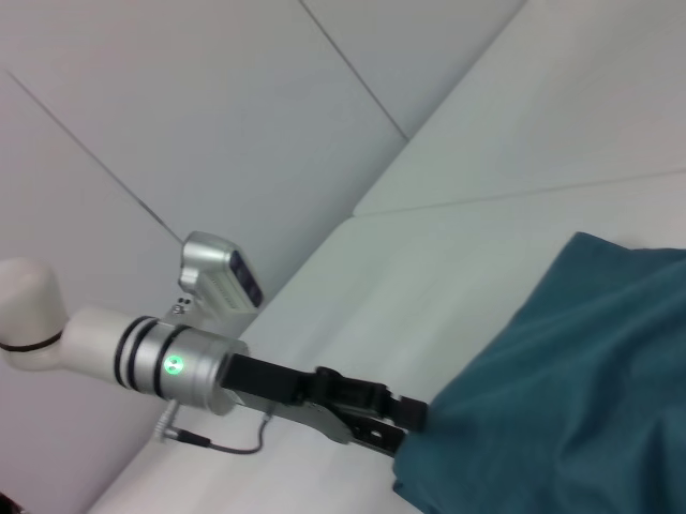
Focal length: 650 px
Q: Estimate the camera's range to point x=567, y=38.
A) 94.6 cm B) 152.5 cm C) 58.6 cm D) 246.0 cm
A: A
Q: Out of point x=437, y=136 and point x=479, y=26, which is closer in?
A) point x=437, y=136 B) point x=479, y=26
A: A
Q: If I'm looking through this camera, how far away is point x=309, y=232?
A) 49.7 cm B) 104.5 cm
A: B
Q: Is point x=482, y=64 less than 50 cm out from the lens?
A) No B) Yes
A: A
